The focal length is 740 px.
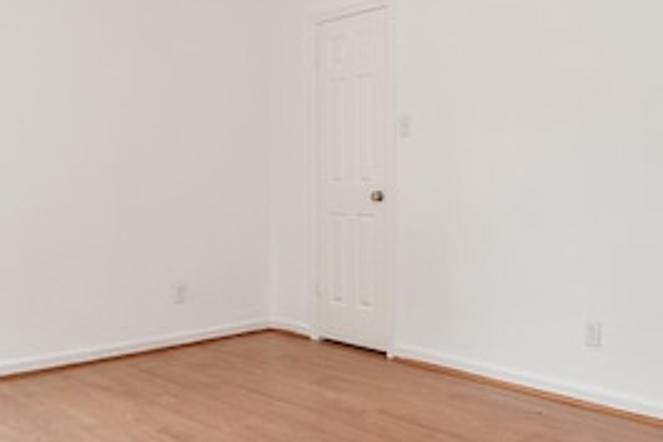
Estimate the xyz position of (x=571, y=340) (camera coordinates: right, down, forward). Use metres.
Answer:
(1.20, 0.59, 3.72)

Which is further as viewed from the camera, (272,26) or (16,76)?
(272,26)

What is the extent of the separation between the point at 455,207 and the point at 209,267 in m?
1.88

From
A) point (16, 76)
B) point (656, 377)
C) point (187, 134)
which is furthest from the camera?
point (187, 134)

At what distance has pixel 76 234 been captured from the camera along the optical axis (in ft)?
14.8

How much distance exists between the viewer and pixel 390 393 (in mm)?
3898

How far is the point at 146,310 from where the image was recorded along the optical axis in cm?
485

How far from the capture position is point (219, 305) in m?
5.25

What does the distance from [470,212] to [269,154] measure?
6.29ft

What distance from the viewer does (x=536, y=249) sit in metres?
3.85

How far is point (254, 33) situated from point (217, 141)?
34.6 inches

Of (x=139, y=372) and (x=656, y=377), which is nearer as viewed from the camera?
(x=656, y=377)

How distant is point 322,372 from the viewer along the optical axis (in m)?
4.31

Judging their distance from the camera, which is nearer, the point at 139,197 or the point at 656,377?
the point at 656,377

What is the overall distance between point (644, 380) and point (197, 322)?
2.91 m

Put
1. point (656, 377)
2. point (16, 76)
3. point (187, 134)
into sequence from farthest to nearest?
point (187, 134) > point (16, 76) > point (656, 377)

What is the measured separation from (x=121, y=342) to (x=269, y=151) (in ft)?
5.73

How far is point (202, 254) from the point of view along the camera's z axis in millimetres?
5142

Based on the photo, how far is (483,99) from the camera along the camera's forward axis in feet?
13.3

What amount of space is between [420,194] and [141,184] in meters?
1.81

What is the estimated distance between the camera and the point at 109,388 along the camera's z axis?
4.02 meters

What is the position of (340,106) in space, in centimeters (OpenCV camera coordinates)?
(6, -78, 496)

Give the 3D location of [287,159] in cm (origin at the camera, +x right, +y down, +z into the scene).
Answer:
(-32, -46, 540)
